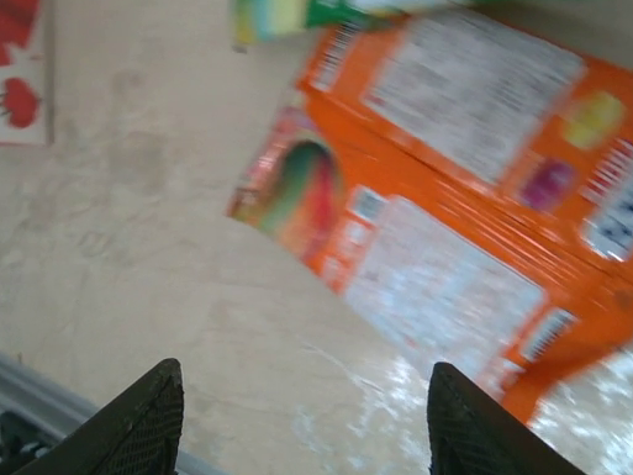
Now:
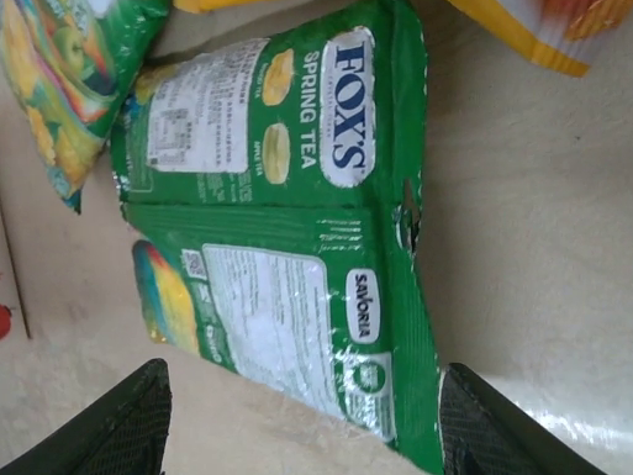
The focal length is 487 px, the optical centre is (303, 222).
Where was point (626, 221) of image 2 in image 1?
out of view
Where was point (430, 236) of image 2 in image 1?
out of view
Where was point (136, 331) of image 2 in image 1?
[202, 77]
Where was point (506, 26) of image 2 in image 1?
out of view
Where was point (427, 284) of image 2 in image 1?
out of view
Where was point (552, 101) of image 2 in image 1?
out of view
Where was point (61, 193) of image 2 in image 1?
out of view
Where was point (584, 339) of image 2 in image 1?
out of view
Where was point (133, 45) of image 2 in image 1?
out of view
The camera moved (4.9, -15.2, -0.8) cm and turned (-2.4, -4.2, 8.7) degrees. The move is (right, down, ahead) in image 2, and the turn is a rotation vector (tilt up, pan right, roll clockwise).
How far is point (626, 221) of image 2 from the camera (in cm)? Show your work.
In image 1: out of view, so can't triangulate
Depth by eye: about 11.8 cm
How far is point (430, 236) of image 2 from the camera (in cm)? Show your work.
In image 1: out of view, so can't triangulate
Depth by eye: about 15.2 cm
